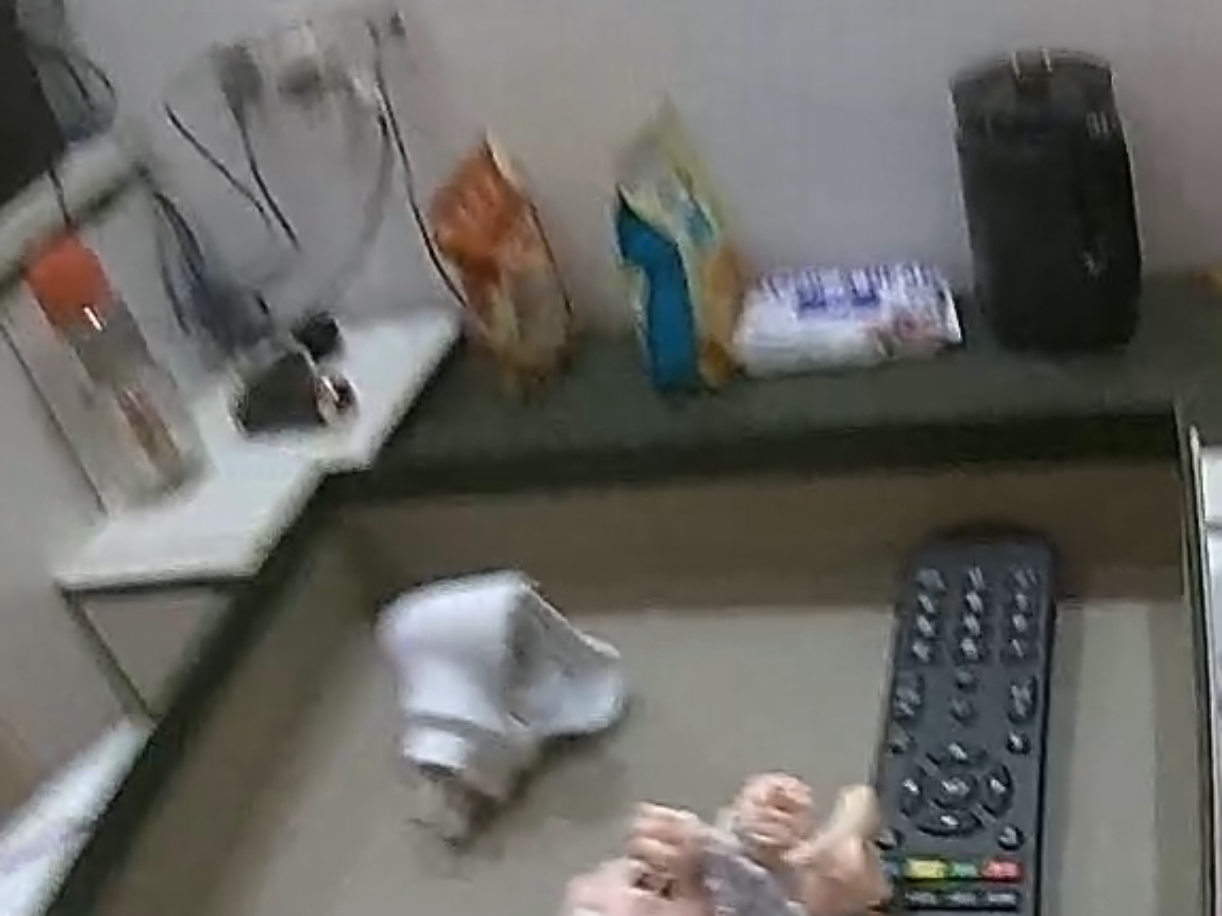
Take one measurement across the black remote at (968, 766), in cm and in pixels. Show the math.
True size: about 4.3 cm
Opposite edges: (876, 762), (1048, 770)
Size in pixels = sqrt((1048 - 876)^2 + (770 - 762)^2) = 172 px
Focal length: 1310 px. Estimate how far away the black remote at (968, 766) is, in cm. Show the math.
Depth = focal length * true size / size in pixels = 1310 * 4.3 / 172 = 32.8 cm
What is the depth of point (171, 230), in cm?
124.7
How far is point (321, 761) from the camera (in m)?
0.396
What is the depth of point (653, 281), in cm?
107.0
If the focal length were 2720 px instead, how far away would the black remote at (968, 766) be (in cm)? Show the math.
Depth = focal length * true size / size in pixels = 2720 * 4.3 / 172 = 68.0 cm
